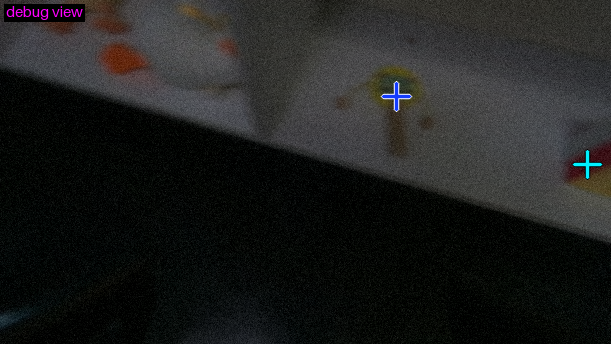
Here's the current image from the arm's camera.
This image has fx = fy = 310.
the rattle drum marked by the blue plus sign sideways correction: right by 7.3 cm
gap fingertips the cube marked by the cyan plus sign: 30.5 cm
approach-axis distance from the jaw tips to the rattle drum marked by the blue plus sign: 23.9 cm
